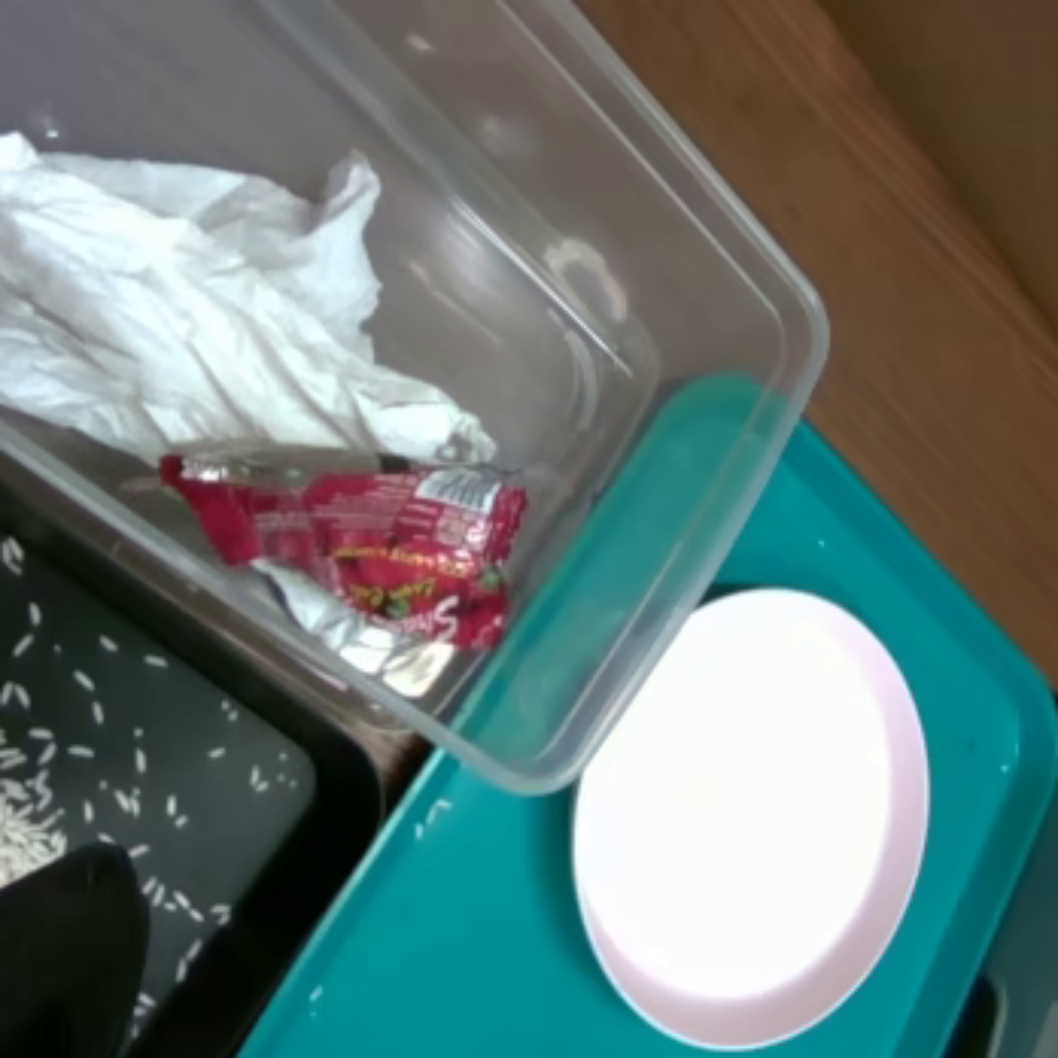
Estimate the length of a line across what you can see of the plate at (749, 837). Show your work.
Real size ≈ 18.6 cm
Edge pixels: (635, 1009), (880, 642)
Size in pixels = √((880 - 635)² + (1009 - 642)²) = 441 px
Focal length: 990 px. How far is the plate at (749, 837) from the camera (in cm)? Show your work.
Distance from the camera = focal length × real size / size in pixels = 990 × 18.6 / 441 = 41.8 cm
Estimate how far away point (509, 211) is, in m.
0.366
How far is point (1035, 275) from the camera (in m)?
0.534
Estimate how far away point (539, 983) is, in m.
0.373
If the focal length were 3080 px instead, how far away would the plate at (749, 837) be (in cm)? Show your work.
Distance from the camera = focal length × real size / size in pixels = 3080 × 18.6 / 441 = 129.9 cm
